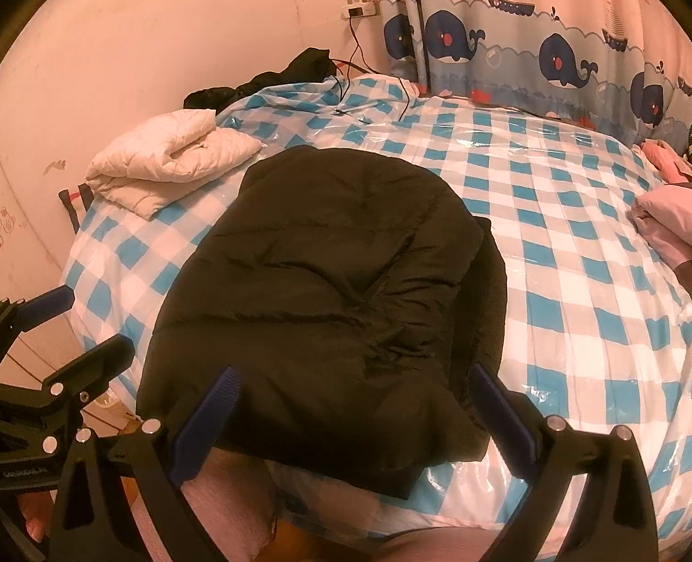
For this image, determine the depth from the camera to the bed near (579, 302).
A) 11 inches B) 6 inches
A
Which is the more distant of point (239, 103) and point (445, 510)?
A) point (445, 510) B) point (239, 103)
B
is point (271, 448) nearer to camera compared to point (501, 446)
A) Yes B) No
B
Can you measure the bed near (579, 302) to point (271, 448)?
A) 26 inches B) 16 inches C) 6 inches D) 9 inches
B
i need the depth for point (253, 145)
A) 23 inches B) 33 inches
A
